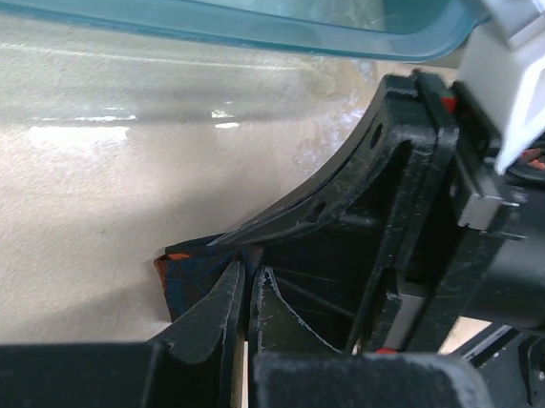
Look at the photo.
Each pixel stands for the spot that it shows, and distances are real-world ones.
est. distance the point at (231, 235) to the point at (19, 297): 0.09 m
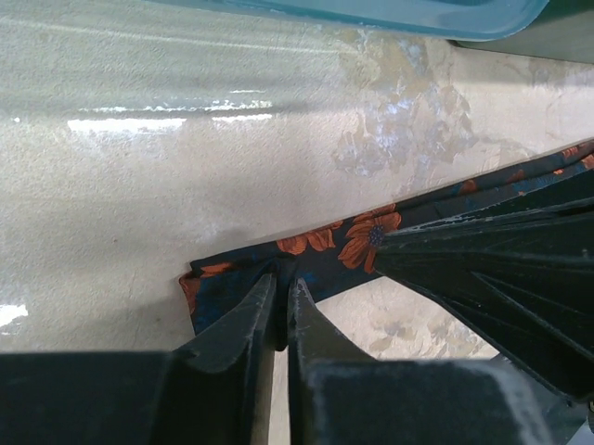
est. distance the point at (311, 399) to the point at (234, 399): 0.02 m
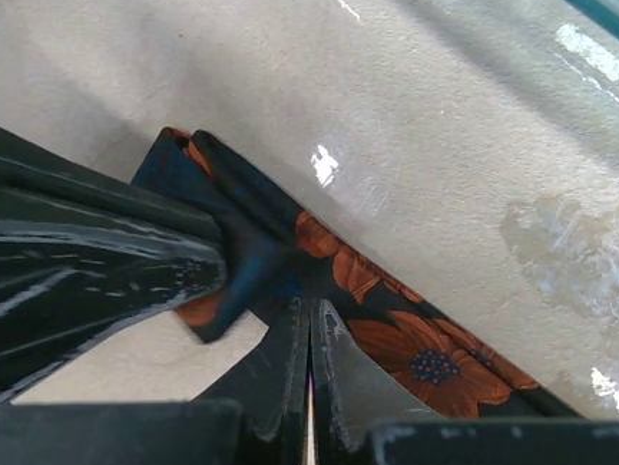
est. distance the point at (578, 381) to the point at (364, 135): 0.09 m
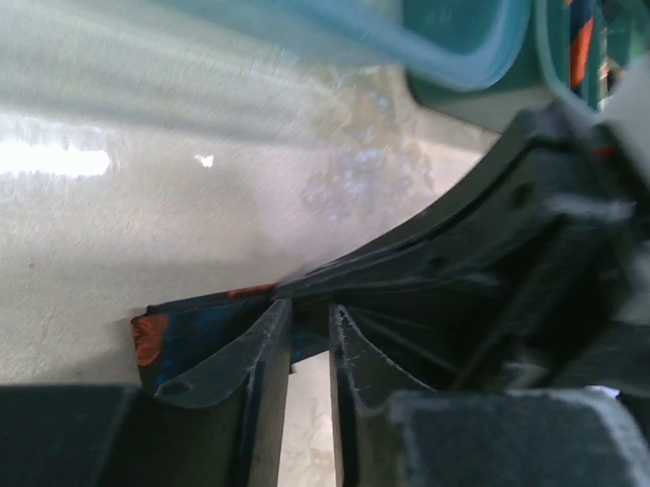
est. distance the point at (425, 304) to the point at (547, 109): 0.07 m
